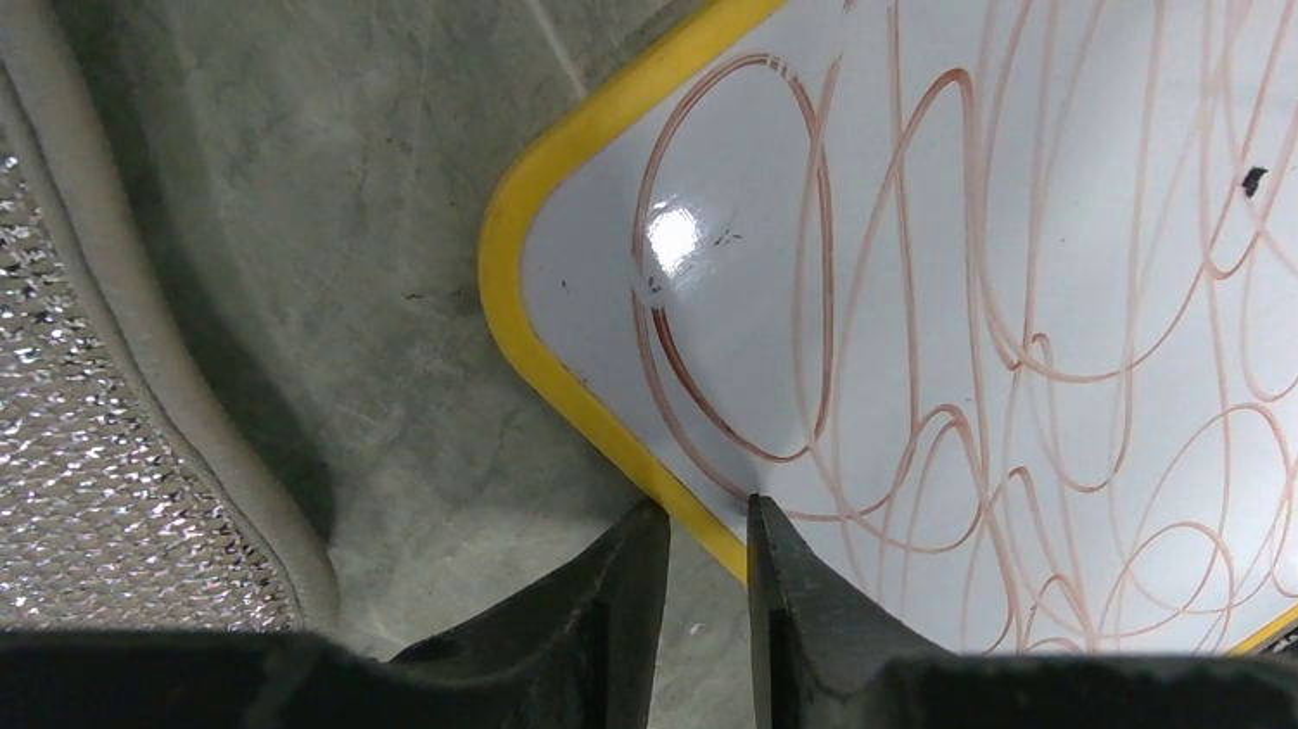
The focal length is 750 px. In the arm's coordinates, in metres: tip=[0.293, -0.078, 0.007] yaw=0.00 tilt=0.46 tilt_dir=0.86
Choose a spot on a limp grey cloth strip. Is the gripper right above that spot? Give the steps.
Limp grey cloth strip: at (52, 128)
Going straight down, the gripper lands at: (699, 505)
Error right in the image ~ -0.075 m
Error up in the image ~ 0.078 m
Image right, in the arm's axes = (cos(yaw), sin(yaw)) = (cos(0.00), sin(0.00)) = (1.000, 0.000)
Image up, in the arm's axes = (-sin(yaw), cos(yaw)) = (0.000, 1.000)
Move = error right * image right + error up * image up = -0.075 * (1.000, 0.000) + 0.078 * (0.000, 1.000) = (-0.075, 0.078) m
Target = tip + move = (0.293, -0.078) + (-0.075, 0.078) = (0.218, 0.000) m
Distance to move = sqrt((-0.075)**2 + 0.078**2) = 0.108 m
Lined up (within 0.02 m)? 0.108 >= 0.02, so no
